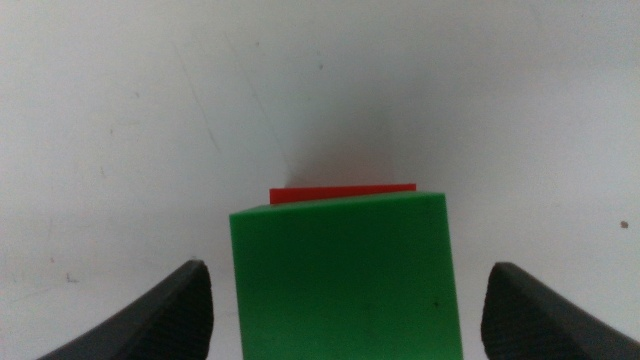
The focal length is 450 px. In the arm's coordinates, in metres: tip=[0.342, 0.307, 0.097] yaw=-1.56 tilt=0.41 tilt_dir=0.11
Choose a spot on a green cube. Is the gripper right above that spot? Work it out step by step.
Green cube: at (345, 275)
Where the gripper would land: (345, 299)
Gap right in the picture ~ 0.000 m
Gap up in the picture ~ 0.007 m
Picture right, in the arm's axes = (cos(yaw), sin(yaw)) = (cos(-1.56), sin(-1.56)) = (0.011, -1.000)
Picture up, in the arm's axes = (-sin(yaw), cos(yaw)) = (1.000, 0.011)
Move = gap right * picture right + gap up * picture up = 0.000 * (0.011, -1.000) + 0.007 * (1.000, 0.011) = (0.007, 0.000) m
Goal = tip + move = (0.342, 0.307) + (0.007, 0.000) = (0.349, 0.307) m
Distance to move = sqrt(0.007**2 + 0.000**2) = 0.007 m
Lined up (within 0.02 m)? 0.007 < 0.02, so yes
